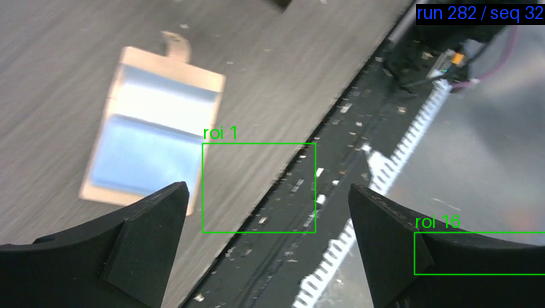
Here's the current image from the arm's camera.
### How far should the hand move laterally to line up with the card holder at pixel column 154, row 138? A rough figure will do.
left: 0.11 metres

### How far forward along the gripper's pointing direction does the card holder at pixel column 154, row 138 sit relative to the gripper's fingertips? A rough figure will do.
0.11 metres

